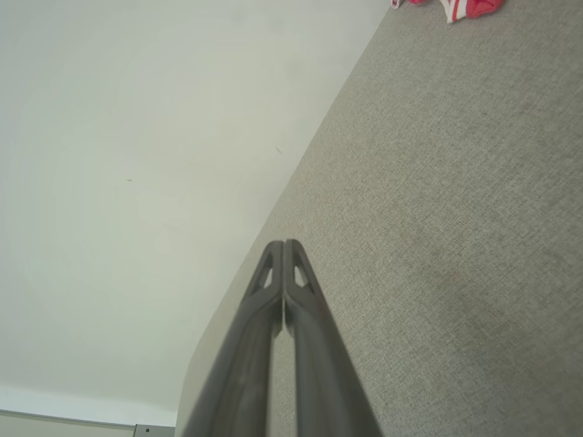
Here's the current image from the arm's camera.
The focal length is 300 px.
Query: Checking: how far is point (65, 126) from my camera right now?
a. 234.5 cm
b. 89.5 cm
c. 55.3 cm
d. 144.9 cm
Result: c
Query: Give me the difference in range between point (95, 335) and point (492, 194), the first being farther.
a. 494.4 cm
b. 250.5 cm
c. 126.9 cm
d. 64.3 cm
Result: d
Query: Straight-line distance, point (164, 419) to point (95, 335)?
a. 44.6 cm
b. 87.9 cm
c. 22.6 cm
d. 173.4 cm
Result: a
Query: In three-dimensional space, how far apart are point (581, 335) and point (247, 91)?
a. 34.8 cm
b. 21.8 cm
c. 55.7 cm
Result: c
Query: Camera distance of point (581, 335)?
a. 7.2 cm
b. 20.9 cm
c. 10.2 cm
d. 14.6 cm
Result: c
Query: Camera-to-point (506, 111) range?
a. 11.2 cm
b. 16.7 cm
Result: b
